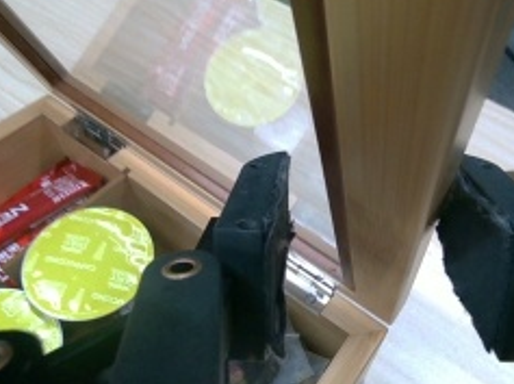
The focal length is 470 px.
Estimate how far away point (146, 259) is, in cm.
21.2
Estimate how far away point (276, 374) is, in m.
0.196
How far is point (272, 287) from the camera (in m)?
0.073
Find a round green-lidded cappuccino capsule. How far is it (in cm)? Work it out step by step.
Location: (87, 261)
Edges: (87, 209), (87, 320)
Size in pixels = 320 - 209 = 111 px
Physical size: about 5.1 cm
Depth = focal length * physical size / size in pixels = 470 * 5.1 / 111 = 21.6 cm
